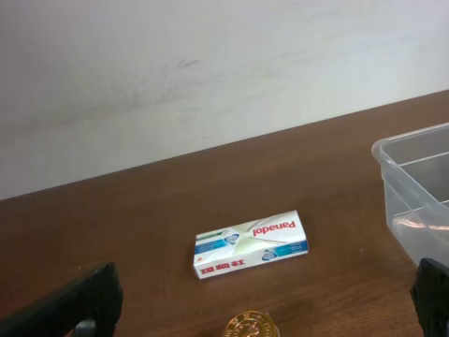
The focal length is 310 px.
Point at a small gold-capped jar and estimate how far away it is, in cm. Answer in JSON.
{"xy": [257, 322], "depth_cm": 21.4}
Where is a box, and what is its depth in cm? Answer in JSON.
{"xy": [262, 241], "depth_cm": 32.6}
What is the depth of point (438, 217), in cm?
21.5
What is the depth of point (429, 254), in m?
0.261
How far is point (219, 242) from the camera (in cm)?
33.7
